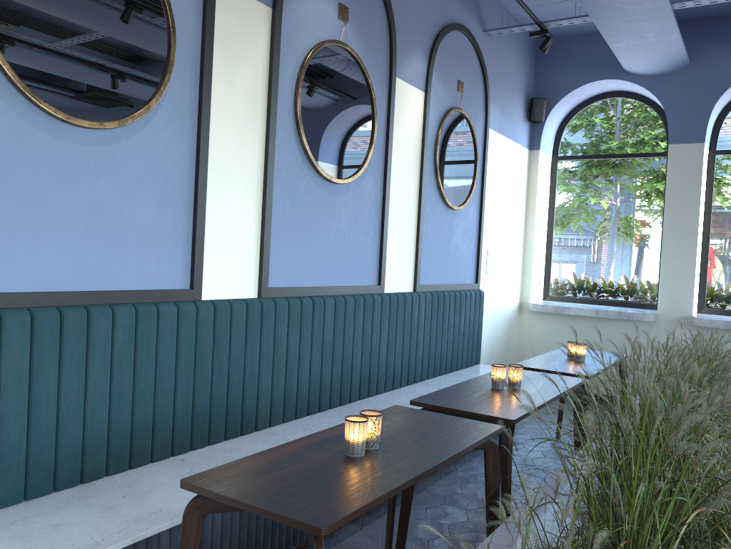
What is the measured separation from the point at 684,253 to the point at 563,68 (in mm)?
2344

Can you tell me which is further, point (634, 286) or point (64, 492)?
point (634, 286)

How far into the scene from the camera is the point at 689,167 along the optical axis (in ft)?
20.4

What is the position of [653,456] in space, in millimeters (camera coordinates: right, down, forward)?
(813, 513, 1787)

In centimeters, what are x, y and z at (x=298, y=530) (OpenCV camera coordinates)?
(-31, 116, 287)

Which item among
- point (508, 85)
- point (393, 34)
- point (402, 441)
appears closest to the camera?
point (402, 441)

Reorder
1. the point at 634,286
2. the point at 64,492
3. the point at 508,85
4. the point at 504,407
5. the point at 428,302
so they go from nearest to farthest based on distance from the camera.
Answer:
the point at 64,492
the point at 504,407
the point at 428,302
the point at 508,85
the point at 634,286

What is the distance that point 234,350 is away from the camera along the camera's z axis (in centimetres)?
315

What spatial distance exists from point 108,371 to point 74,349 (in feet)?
0.61

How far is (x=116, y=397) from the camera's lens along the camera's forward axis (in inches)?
102

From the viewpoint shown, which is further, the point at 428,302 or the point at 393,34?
the point at 428,302

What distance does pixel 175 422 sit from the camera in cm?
286

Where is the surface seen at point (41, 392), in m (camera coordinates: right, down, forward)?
(-1.18, 0.43, 2.31)

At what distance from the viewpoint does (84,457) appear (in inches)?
97.7

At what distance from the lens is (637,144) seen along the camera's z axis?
6924mm

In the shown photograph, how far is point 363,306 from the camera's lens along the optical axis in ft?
13.7

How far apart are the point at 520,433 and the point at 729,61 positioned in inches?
160

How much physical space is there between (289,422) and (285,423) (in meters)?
0.04

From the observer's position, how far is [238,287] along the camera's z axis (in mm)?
3261

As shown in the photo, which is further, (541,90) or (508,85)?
(541,90)

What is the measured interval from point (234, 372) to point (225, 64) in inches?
59.5

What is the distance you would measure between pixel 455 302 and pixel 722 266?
122 inches

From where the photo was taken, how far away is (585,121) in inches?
284
